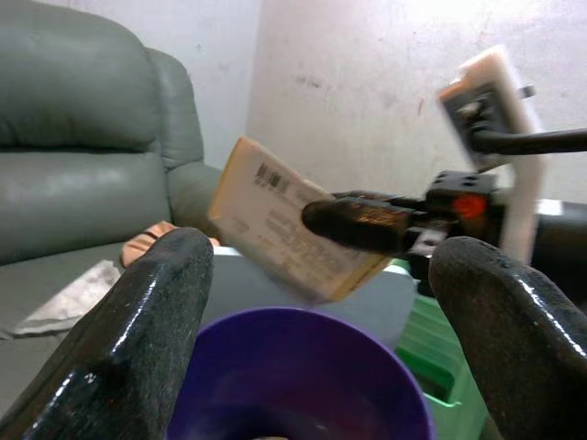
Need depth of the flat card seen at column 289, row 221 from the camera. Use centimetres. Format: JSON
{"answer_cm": 23.0}
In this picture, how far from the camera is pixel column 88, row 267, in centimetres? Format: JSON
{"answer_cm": 81.9}
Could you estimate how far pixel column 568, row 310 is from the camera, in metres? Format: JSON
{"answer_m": 0.063}
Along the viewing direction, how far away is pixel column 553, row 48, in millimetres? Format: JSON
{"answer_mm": 845}
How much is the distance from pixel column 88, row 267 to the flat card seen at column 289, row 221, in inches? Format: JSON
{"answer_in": 29.6}
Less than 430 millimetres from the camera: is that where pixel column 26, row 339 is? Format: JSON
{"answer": false}
